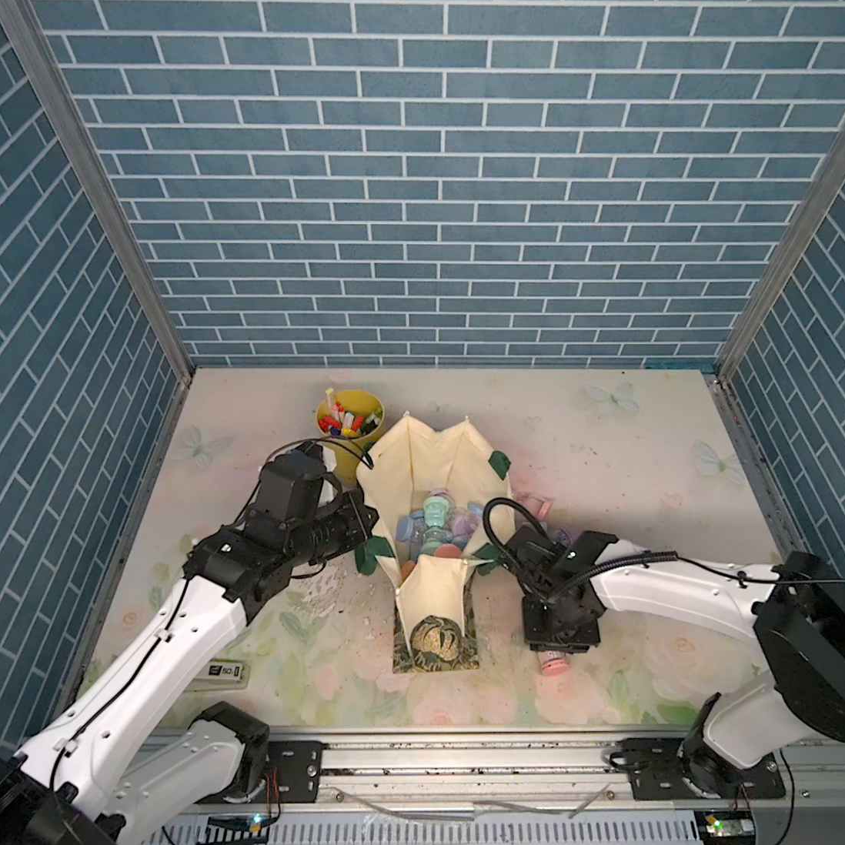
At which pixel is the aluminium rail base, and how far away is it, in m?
(763, 801), 0.732 m
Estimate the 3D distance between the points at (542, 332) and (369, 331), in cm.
36.7
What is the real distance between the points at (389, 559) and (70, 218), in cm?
72.4
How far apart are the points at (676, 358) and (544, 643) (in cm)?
77.4
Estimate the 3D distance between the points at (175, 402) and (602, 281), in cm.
92.8
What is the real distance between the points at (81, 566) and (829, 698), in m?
0.991
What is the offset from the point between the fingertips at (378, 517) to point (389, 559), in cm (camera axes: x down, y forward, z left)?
4.6, -4.7, -2.0
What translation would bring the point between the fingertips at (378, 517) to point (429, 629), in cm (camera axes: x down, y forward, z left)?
17.0, 3.9, -7.1
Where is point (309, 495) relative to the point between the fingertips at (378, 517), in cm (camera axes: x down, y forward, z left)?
-5.6, -18.4, 5.4
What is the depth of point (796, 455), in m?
1.042
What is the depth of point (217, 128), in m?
0.879
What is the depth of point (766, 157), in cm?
92.2
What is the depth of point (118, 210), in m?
0.966
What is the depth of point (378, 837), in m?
0.707
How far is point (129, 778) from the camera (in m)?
0.512
